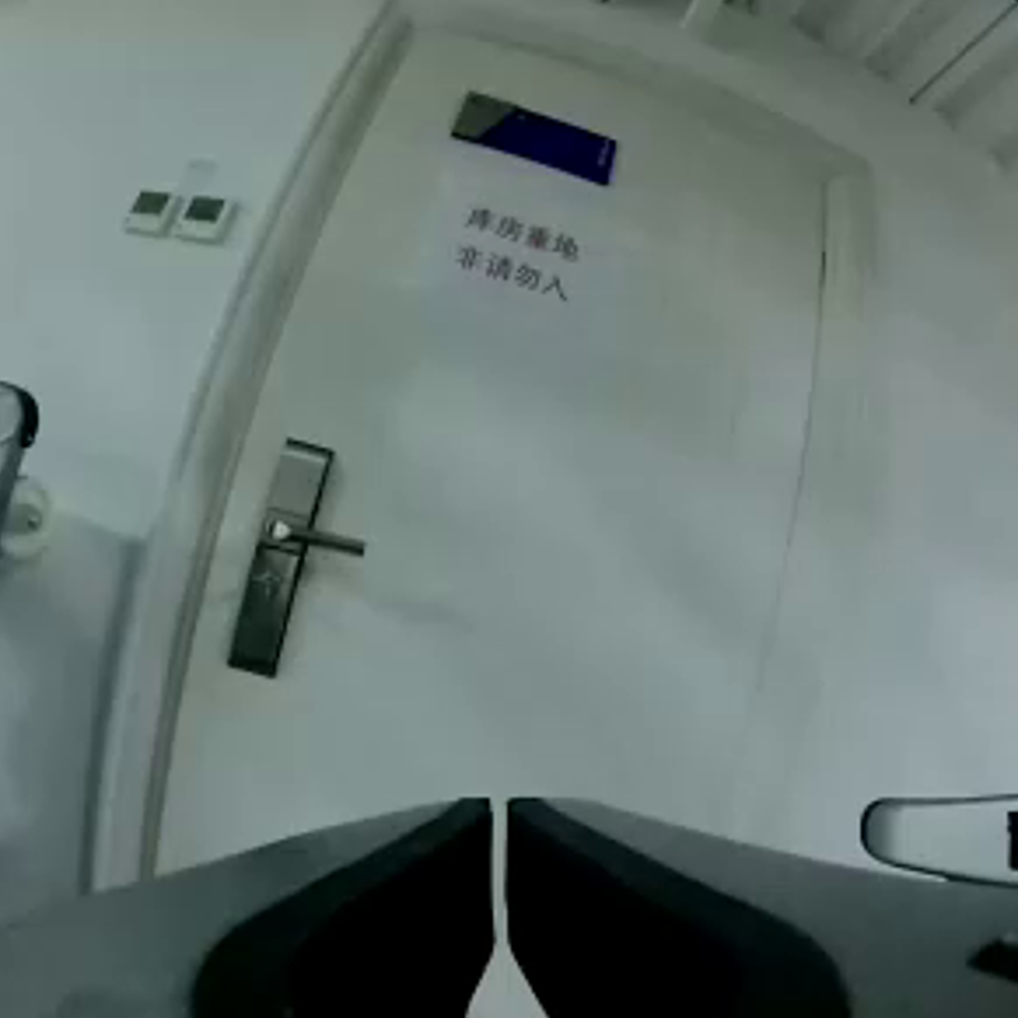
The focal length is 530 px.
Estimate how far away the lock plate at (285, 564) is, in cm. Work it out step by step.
Physical size ~ 31.7 cm
Edges: (275, 673), (333, 453)
Apparent size = sqrt((333 - 275)**2 + (673 - 453)**2) = 228 px
Depth = focal length * physical size / apparent size = 530 * 31.7 / 228 = 73.7 cm
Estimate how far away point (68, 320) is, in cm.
70.6
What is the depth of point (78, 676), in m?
0.68
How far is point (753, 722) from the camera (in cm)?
77.8
